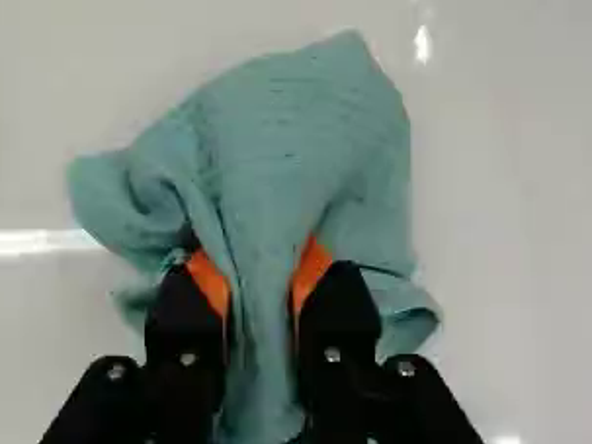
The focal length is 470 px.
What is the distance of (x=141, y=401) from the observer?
0.12 metres

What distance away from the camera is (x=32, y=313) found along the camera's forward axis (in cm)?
20.9

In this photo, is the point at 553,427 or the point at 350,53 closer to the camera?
the point at 350,53

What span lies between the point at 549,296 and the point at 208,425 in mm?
183

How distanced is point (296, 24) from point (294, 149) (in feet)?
0.48

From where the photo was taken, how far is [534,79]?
0.26 meters

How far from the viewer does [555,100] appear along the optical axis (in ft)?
0.85

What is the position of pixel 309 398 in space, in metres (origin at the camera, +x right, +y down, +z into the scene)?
(0.003, 0.043, 0.123)

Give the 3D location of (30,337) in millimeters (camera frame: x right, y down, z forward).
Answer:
(-119, 51, 207)

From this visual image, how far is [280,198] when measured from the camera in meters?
0.13

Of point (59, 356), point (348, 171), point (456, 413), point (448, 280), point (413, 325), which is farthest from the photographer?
point (448, 280)

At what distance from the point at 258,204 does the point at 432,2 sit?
0.20 metres

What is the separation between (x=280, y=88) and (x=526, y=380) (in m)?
0.17

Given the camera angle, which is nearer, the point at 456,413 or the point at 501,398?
the point at 456,413

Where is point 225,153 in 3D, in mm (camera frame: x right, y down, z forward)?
(-21, -20, 134)

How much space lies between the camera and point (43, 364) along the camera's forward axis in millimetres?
205

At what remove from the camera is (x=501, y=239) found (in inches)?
9.40

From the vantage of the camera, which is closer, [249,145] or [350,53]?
[249,145]

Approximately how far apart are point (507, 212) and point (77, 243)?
21.1cm

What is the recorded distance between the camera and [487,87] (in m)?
0.26

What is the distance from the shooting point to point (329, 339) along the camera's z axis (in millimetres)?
124

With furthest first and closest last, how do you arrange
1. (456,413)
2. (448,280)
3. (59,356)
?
(448,280), (59,356), (456,413)

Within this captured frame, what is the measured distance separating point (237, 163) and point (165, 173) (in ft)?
0.07
